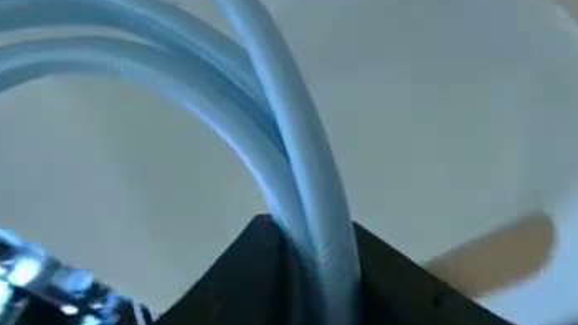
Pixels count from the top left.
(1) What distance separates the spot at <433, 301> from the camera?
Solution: approximately 2.9 inches
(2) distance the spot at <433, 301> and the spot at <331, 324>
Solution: approximately 0.7 inches
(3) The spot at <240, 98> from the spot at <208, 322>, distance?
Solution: approximately 1.8 inches
